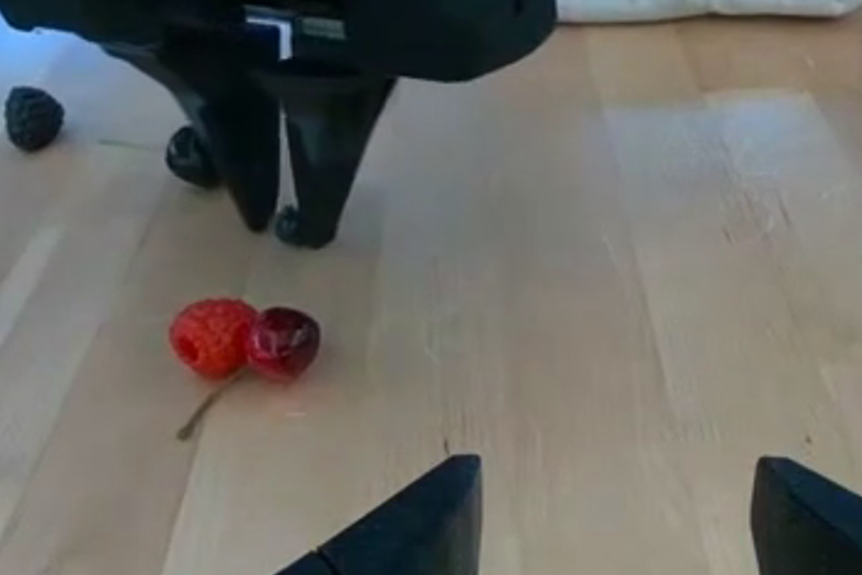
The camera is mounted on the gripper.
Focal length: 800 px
The red cherry at (283, 335) is roughly 0.02 meters across.
From where the picture was taken, the red cherry at (283, 335) is about 0.24 meters away.
The Euclidean distance from the dark berry at (185, 160) to the blackberry at (33, 111) measures 0.09 meters.
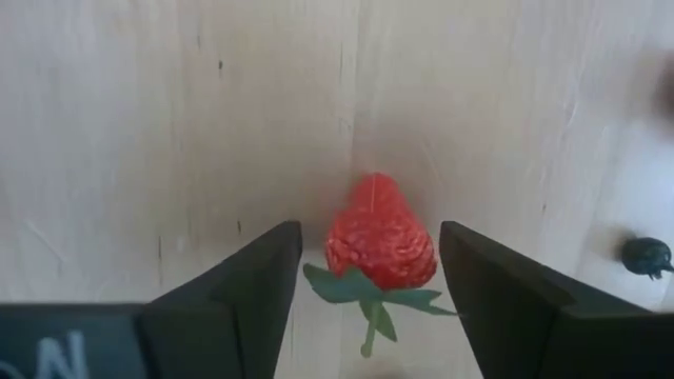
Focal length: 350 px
The red strawberry at (380, 242) is roughly 0.03 meters across.
From where the picture was taken, the red strawberry at (380, 242) is about 0.09 meters away.
The Euclidean distance from the thin stem at (365, 348) to the red strawberry at (380, 242) measures 0.06 meters.
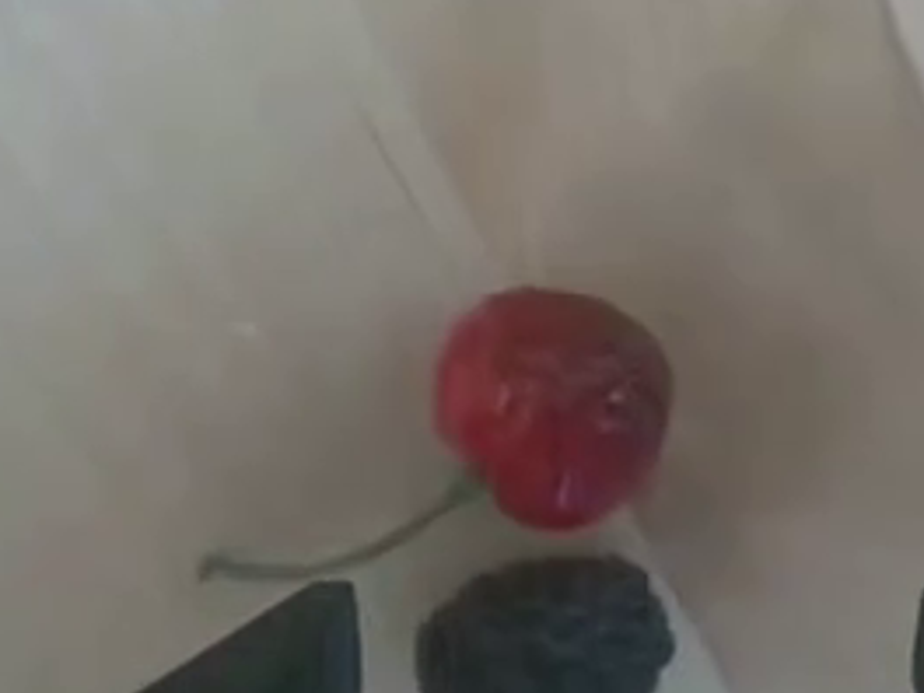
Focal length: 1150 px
From where the picture was taken, the red cherry at (554, 383) is about 0.11 meters away.
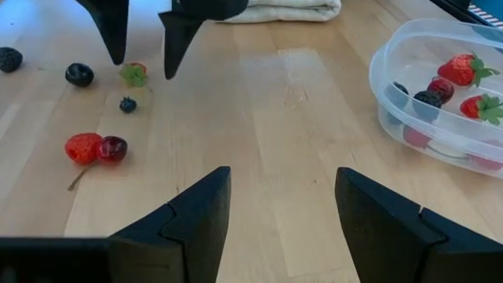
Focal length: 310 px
From where the picture was taken, the blackberry at (428, 112) is about 0.22 meters away.
